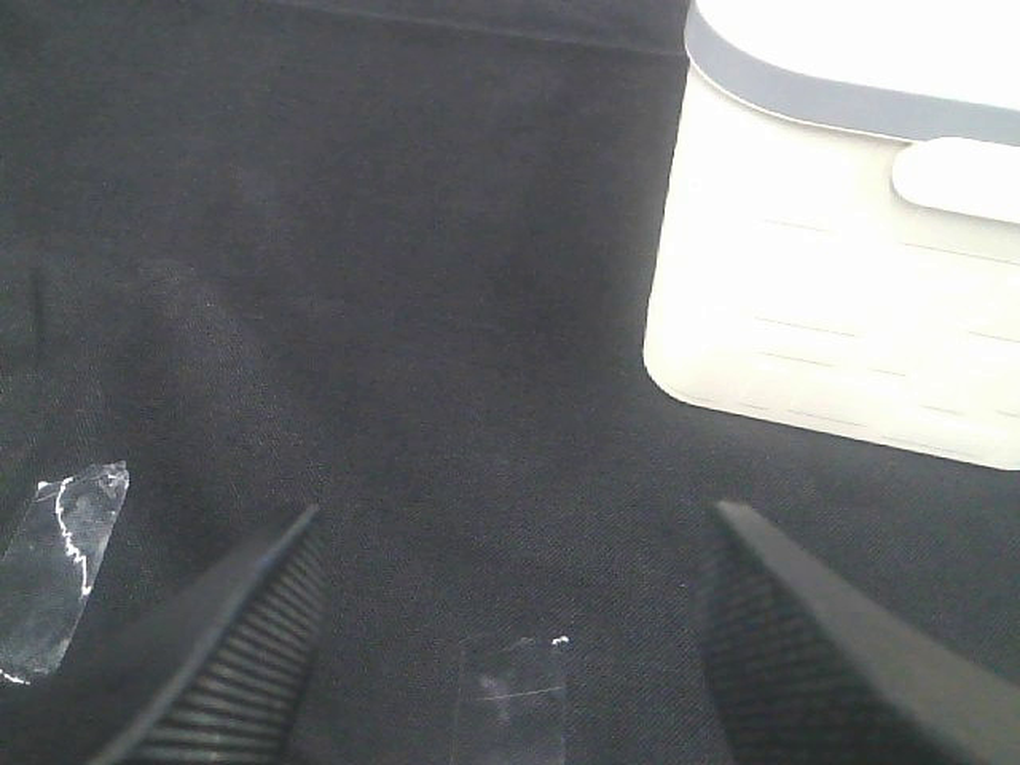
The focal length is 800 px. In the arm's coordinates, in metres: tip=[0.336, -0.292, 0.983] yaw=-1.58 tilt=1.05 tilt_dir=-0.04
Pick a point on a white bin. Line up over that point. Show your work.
White bin: pixel (829, 271)
Spot straight below the gripper: below the picture
Offset right in the picture ≈ 0.144 m
Offset up in the picture ≈ 0.187 m
Picture right, in the arm's axes = (cos(yaw), sin(yaw)) = (cos(-1.58), sin(-1.58)) = (-0.009, -1.000)
Picture up, in the arm's axes = (-sin(yaw), cos(yaw)) = (1.000, -0.009)
Move = offset right · picture right + offset up · picture up = 0.144 · (-0.009, -1.000) + 0.187 · (1.000, -0.009) = (0.186, -0.146) m
Target = tip + move = (0.336, -0.292) + (0.186, -0.146) = (0.522, -0.438) m
Length of the move = √(0.186² + (-0.146)²) = 0.236 m
Already lined up (within 0.02 m)? 0.236 ≥ 0.02, so no
